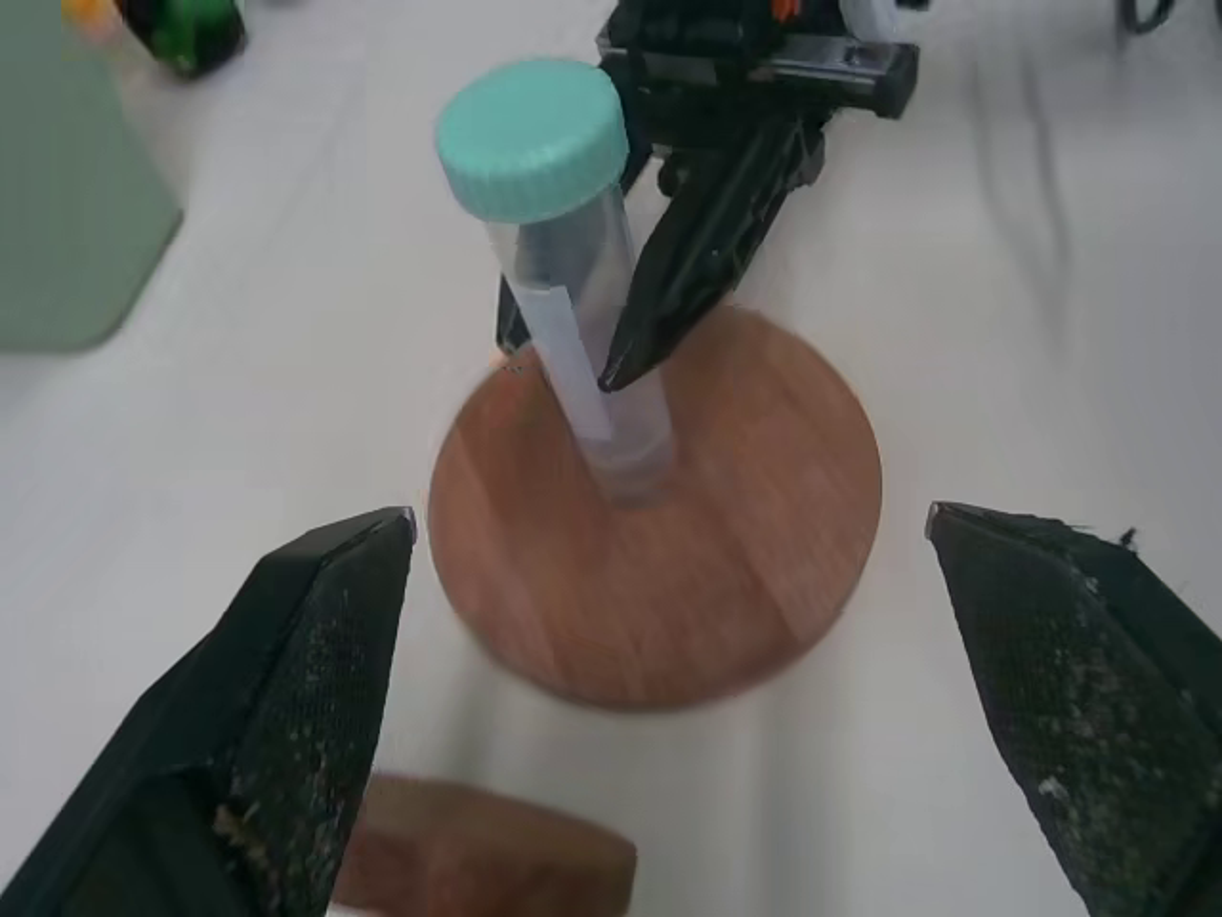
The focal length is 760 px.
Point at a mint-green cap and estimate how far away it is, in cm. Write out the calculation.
Position in the image: (531, 142)
Opposite edges: (444, 165), (622, 115)
Apparent size = √((622 - 444)² + (165 - 115)²) = 185 px
Physical size ≈ 3.2 cm
Depth = focal length × physical size / apparent size = 760 × 3.2 / 185 = 13.1 cm
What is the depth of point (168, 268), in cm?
34.3
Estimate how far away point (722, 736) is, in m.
0.202
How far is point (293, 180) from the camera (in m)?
0.356
